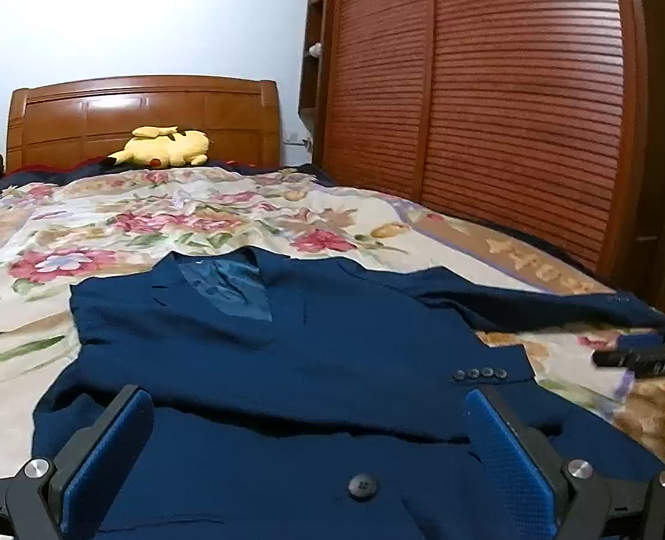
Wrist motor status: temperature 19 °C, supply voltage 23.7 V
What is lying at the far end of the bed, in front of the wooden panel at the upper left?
A yellow plush toy

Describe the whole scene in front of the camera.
A navy blue jacket is spread out on a bed with a floral cover, with one sleeve folded across its front and the other stretched out to the right. A yellow plush toy rests by the wooden headboard, and a reddish-brown slatted wardrobe stands on the right. Gripper fingers with blue pads show at the bottom of the view.

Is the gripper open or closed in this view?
The gripper is open.

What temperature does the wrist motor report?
19 °C

Give me the depth of the navy blazer near (316,363).
approx. 0.334 m

Point (17,103) from the headboard near (142,114), distance?
approx. 0.676 m

How far from the camera would you say the headboard near (142,114) is?
approx. 1.496 m

